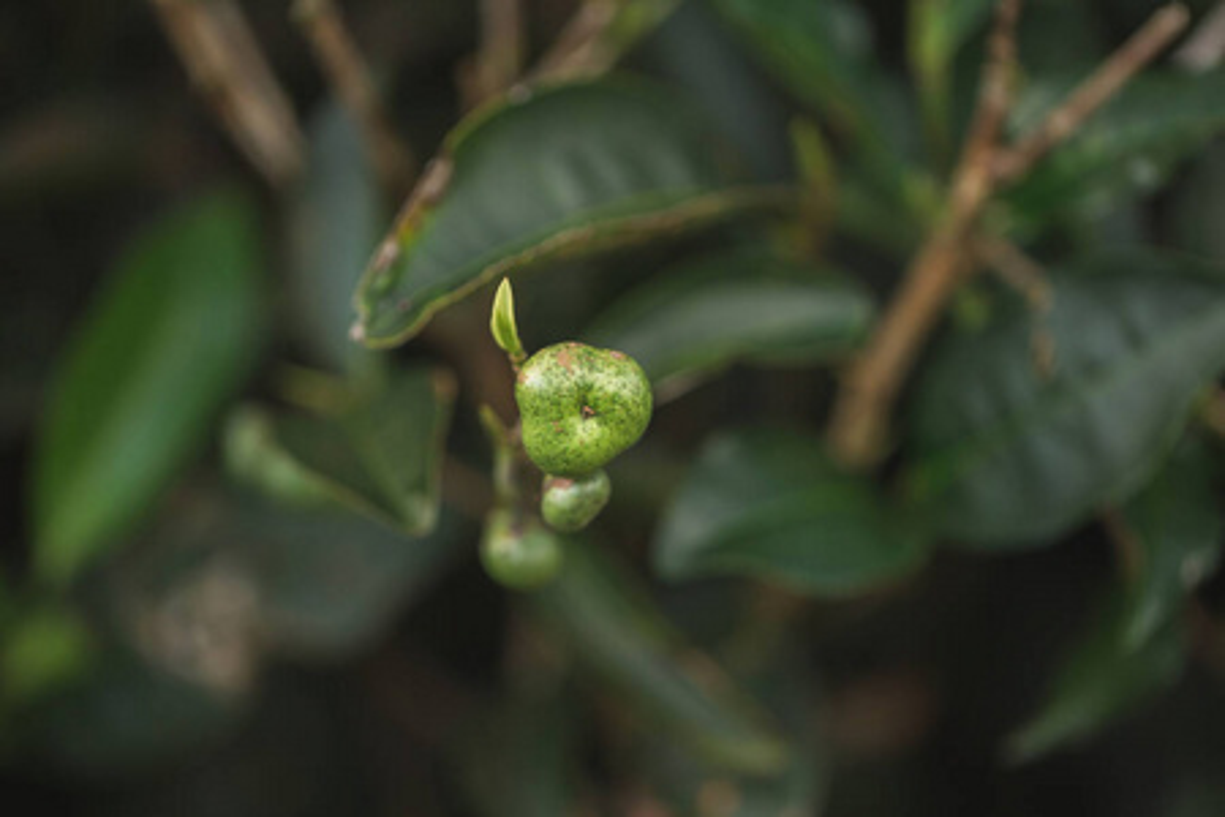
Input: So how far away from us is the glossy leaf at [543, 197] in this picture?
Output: 26.1 cm
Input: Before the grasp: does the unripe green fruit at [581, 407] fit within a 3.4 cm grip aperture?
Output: yes
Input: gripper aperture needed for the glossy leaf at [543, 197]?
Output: 2.2 cm
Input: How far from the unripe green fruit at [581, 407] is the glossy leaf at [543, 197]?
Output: 7.5 cm
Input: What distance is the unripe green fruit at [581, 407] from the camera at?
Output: 19.1 cm
